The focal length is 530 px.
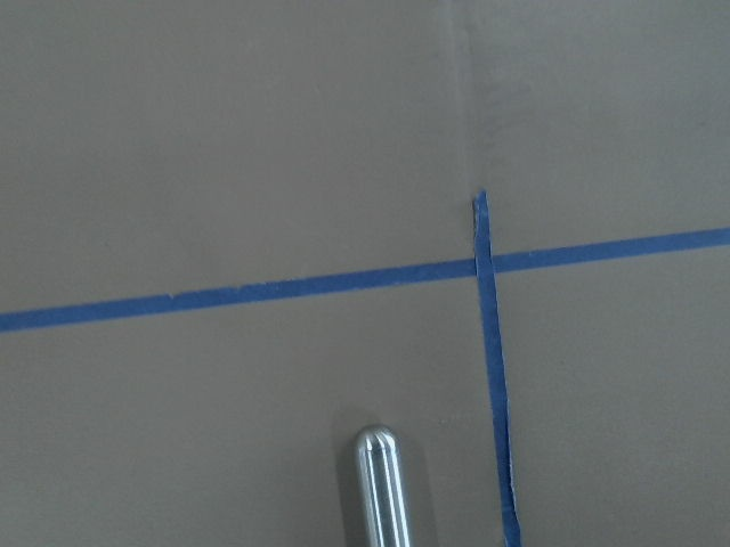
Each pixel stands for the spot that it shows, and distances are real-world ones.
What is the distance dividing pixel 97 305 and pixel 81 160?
2.94 inches

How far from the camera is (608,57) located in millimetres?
290

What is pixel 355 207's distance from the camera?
28.1 centimetres

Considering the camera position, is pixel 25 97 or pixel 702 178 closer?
pixel 25 97

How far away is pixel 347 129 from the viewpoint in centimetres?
28.0

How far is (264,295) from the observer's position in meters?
0.28

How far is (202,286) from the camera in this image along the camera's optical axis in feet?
0.91

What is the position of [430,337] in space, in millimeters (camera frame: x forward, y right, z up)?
(287, 35, -33)

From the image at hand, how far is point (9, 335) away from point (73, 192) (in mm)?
80

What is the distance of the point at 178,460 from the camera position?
10.97 inches

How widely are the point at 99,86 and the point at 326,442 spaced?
0.22 m

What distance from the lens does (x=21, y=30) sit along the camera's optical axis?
0.868 ft

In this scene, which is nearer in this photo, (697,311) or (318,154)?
(318,154)

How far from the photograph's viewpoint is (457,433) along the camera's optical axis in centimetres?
29.0

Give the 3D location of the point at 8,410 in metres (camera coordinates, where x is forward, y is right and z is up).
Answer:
(0.271, -0.183, -0.069)

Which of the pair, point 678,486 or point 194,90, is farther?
point 678,486

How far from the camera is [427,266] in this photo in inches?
11.24

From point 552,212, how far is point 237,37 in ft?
0.63

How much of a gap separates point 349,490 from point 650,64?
0.940 ft

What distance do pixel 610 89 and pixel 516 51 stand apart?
57 mm

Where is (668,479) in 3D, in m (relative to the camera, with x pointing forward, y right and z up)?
(0.301, 0.173, -0.116)
